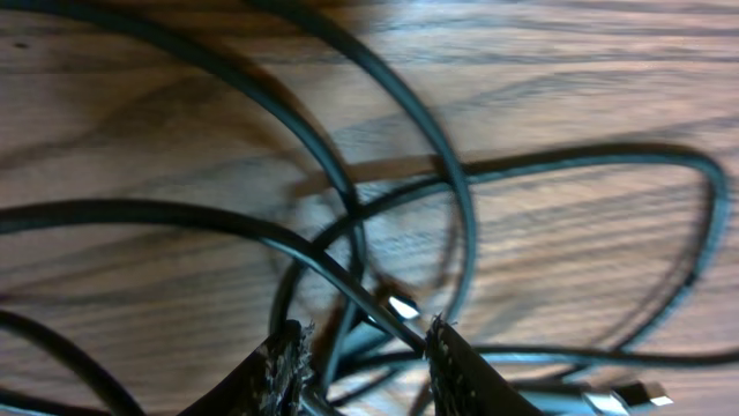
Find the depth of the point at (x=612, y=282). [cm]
I'd say 13.5 cm.
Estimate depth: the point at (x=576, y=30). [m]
It's roughly 0.081 m from the lens.
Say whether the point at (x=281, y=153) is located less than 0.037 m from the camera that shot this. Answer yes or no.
No.
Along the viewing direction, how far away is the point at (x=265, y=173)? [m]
The camera is 0.093 m from the point at (x=265, y=173).
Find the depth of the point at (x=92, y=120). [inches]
I'd say 3.2 in.
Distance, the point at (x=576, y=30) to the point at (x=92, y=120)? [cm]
Approximately 10.7 cm.
